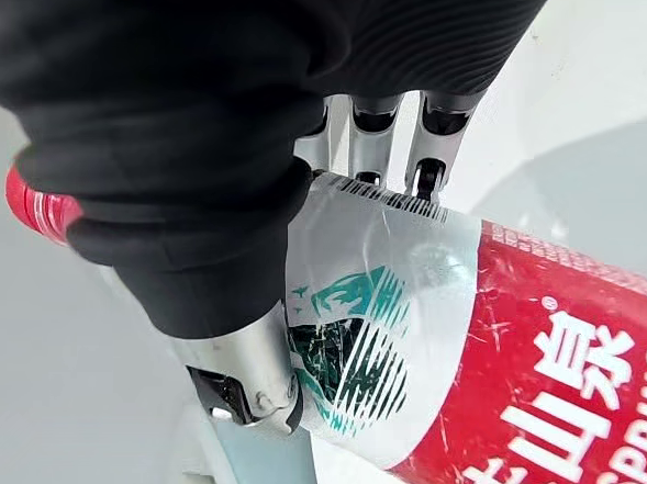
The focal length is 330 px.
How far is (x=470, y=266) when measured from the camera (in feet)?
0.318

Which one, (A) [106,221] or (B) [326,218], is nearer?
(A) [106,221]

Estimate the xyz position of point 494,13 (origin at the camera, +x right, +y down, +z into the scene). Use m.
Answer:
(0.031, -0.041, 0.063)

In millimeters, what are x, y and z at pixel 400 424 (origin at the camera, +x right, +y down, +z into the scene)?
(21, 51, 90)

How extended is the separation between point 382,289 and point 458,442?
4.5 cm

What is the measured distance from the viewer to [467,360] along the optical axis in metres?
0.091

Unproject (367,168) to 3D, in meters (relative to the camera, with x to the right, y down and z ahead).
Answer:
(0.021, -0.036, 0.164)

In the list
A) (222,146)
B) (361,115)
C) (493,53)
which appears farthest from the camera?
(361,115)

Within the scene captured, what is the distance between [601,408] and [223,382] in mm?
92

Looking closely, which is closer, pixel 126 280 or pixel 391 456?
pixel 126 280

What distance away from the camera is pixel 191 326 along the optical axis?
66 millimetres

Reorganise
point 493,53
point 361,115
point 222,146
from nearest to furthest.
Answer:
point 222,146
point 493,53
point 361,115

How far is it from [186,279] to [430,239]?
0.230 feet

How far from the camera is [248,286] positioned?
0.066 meters

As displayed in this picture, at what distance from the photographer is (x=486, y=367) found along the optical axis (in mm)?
90

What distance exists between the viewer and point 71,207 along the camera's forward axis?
14.1 centimetres

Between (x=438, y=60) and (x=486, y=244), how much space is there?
0.176ft

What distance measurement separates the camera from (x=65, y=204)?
0.143 metres

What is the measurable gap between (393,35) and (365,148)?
0.091 m

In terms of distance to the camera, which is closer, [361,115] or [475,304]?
[475,304]

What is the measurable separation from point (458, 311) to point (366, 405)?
38 mm

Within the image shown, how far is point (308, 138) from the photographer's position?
140 millimetres

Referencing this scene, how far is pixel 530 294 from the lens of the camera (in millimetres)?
93
